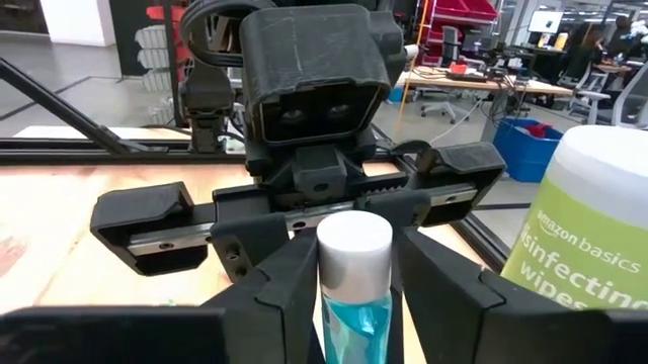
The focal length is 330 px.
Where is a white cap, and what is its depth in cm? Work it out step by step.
Pixel: (354, 232)
Endpoints: (354, 210), (354, 303)
Apparent size = 303 - 210 = 93 px
Physical size ≈ 2.9 cm
Distance = focal length · physical size / apparent size = 330 · 2.9 / 93 = 10.3 cm
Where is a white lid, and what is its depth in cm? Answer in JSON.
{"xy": [597, 170], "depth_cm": 17.9}
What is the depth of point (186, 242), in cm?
14.5
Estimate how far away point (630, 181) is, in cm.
16.7
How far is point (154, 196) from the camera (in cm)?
13.2
